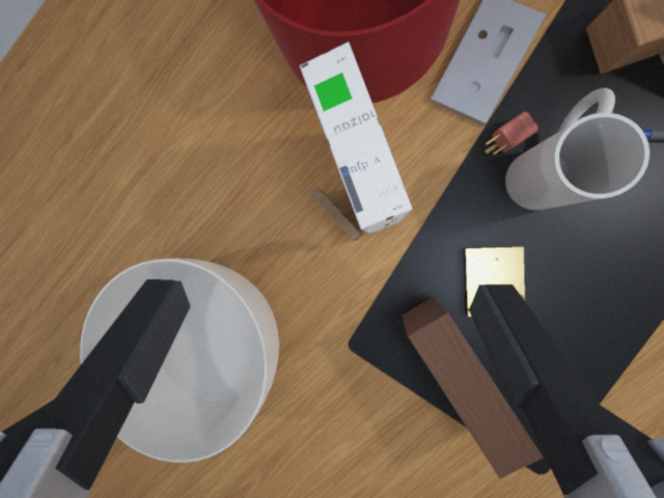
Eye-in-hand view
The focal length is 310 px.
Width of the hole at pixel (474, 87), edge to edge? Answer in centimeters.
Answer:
1.2 cm
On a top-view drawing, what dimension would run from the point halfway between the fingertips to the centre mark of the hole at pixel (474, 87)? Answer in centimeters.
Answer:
21.9 cm
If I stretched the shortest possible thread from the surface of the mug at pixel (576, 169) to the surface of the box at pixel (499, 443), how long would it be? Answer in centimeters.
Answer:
13.7 cm
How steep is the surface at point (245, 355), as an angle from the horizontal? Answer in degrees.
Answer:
0 deg
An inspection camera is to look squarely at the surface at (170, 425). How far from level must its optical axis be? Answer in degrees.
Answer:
10 deg
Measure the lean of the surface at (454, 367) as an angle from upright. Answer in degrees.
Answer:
90 deg
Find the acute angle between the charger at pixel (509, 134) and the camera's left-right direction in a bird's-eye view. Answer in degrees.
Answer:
34 deg
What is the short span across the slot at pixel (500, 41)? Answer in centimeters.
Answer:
1.2 cm
